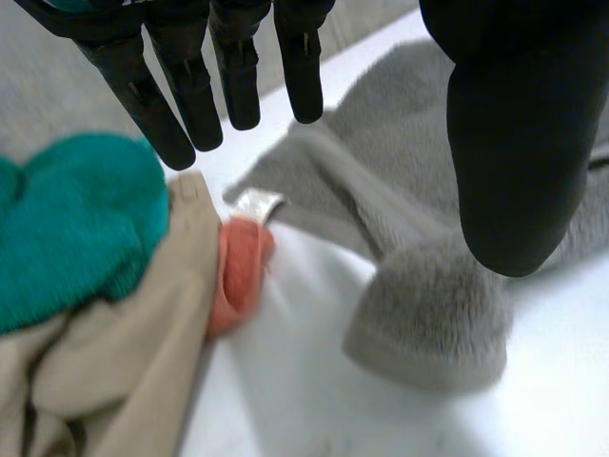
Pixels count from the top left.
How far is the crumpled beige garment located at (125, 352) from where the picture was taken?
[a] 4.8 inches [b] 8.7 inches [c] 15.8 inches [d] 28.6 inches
[b] 8.7 inches
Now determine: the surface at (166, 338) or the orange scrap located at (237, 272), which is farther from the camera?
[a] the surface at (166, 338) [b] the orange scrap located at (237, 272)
[b] the orange scrap located at (237, 272)
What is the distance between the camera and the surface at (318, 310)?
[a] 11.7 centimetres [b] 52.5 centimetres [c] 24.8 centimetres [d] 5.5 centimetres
[c] 24.8 centimetres
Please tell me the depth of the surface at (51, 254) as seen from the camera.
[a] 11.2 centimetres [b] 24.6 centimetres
[b] 24.6 centimetres
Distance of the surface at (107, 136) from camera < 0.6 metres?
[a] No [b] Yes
[b] Yes
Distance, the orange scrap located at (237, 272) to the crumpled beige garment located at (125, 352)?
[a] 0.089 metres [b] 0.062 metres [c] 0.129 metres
[a] 0.089 metres
